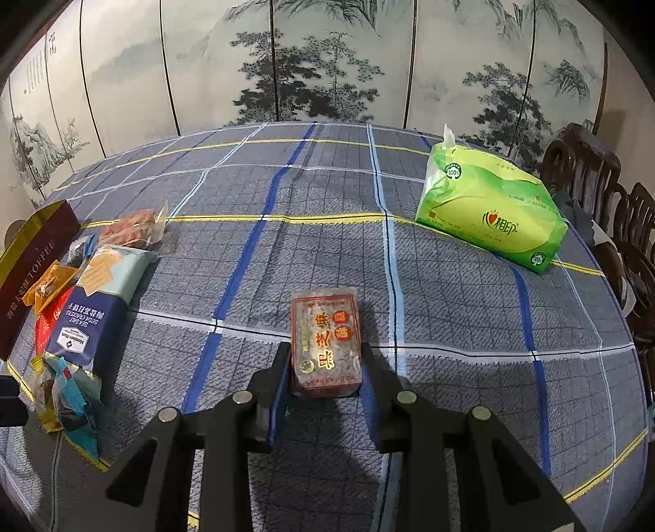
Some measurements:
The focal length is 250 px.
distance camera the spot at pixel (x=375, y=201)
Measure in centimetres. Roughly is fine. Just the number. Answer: 22
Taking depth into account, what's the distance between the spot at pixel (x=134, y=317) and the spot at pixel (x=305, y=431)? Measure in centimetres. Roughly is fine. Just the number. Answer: 14
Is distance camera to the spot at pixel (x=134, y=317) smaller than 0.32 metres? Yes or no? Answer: yes
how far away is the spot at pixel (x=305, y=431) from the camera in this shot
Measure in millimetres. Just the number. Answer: 101
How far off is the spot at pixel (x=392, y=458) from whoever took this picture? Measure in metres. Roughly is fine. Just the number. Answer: 0.09
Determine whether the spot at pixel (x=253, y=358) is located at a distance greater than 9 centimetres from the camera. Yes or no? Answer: yes
